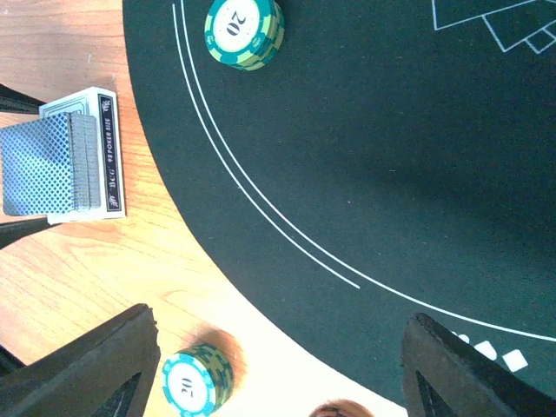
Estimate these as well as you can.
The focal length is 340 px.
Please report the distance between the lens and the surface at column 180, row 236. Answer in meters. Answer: 0.22 m
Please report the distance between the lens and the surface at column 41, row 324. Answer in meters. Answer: 0.29 m
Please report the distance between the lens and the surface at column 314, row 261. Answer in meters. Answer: 0.18 m
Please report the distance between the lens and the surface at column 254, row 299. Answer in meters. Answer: 0.19 m
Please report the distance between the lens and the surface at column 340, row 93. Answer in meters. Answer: 0.17 m
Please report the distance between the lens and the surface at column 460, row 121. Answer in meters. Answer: 0.14 m
